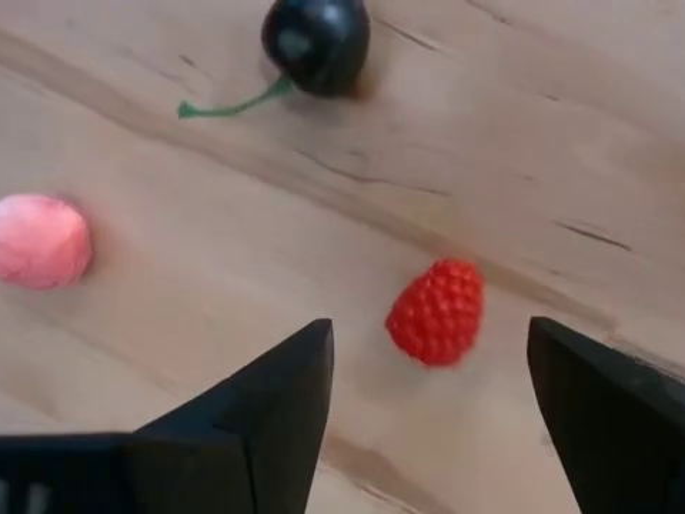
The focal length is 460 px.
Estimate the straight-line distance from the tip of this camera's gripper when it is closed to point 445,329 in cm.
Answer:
1.0

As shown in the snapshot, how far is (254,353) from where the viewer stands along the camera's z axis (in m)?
0.15

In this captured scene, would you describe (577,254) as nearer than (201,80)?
Yes

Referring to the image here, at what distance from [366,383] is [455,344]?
0.04m

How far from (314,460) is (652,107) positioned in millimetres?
107

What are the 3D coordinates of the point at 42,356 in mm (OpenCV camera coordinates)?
(-111, 37, 185)

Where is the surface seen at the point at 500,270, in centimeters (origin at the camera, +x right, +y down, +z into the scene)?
(4.3, 0.4, 12.1)

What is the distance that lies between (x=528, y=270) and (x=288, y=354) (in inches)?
2.71

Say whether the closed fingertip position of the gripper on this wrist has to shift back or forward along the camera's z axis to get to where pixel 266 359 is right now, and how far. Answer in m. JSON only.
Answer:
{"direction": "back", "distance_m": 0.023}

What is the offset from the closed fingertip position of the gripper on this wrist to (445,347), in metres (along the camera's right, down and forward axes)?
(0.004, 0.005, 0.010)

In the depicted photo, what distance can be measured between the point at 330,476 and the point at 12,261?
0.12 m

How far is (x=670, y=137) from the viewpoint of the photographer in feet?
0.33

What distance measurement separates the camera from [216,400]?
0.07m

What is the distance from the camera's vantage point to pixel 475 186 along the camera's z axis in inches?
4.60

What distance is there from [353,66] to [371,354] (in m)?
0.08

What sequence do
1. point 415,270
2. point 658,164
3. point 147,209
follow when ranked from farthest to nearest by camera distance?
1. point 147,209
2. point 415,270
3. point 658,164

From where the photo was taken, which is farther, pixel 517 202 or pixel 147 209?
pixel 147 209

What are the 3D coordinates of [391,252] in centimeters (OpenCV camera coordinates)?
(1.4, -0.1, 12.9)

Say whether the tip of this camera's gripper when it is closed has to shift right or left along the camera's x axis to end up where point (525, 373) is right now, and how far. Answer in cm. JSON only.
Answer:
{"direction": "right", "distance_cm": 2.9}

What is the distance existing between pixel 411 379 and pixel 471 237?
4.7 cm

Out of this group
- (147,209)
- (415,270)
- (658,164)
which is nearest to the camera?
(658,164)

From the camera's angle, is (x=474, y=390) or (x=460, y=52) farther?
(x=474, y=390)

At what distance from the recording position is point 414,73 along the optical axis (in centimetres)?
11.5

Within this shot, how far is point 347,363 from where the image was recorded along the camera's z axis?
14.3 centimetres

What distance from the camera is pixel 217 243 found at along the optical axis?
14.7cm

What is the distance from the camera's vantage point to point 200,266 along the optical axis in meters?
0.15

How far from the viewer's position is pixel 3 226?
0.14 m
